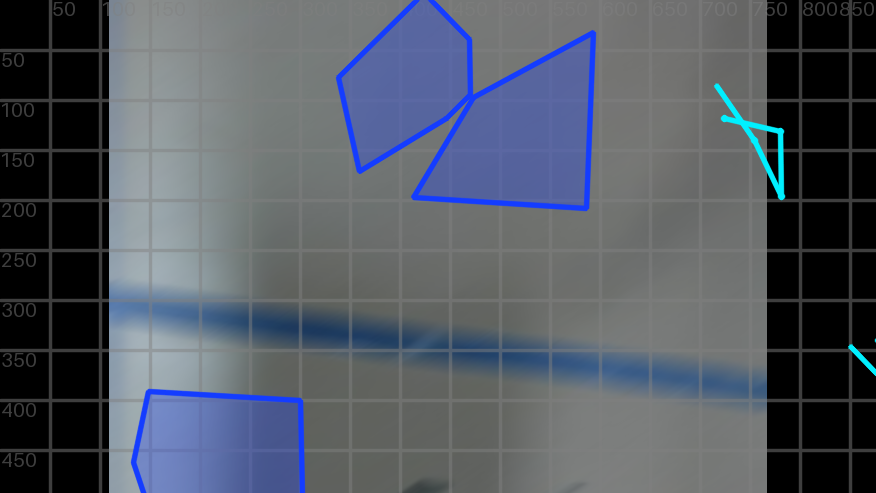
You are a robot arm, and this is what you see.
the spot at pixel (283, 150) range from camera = 8.7 inches.
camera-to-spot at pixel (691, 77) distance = 8.5 inches.
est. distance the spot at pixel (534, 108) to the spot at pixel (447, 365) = 3.4 inches.
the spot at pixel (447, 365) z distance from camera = 9.2 inches.
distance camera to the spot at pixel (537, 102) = 8.6 inches.
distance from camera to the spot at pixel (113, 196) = 8.8 inches.
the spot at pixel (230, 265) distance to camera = 9.0 inches.
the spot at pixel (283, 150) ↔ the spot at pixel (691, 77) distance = 4.9 inches.
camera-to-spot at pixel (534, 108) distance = 8.6 inches.
